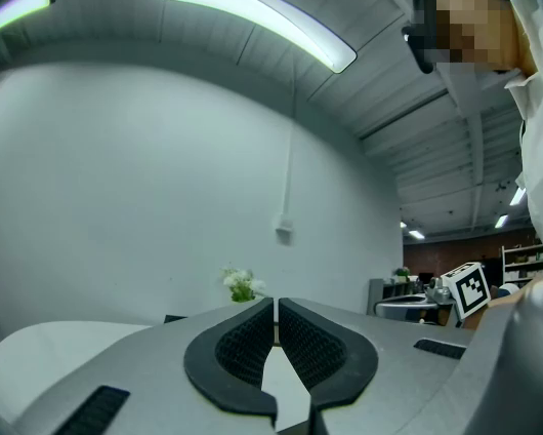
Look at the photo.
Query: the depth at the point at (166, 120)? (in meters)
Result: 0.67m
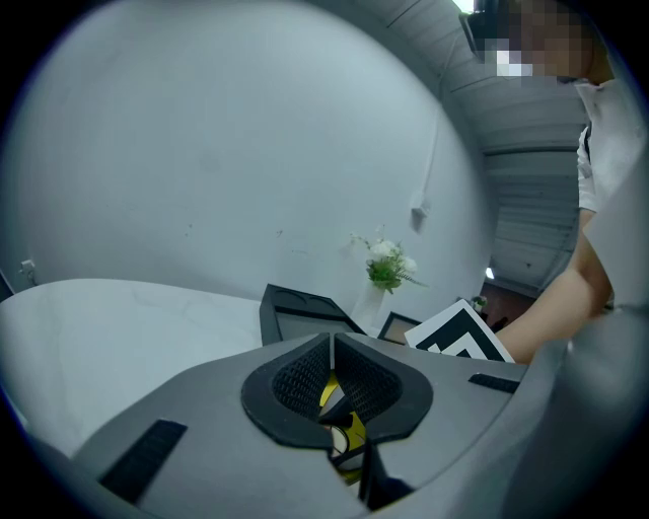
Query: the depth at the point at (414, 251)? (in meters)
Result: 0.70m
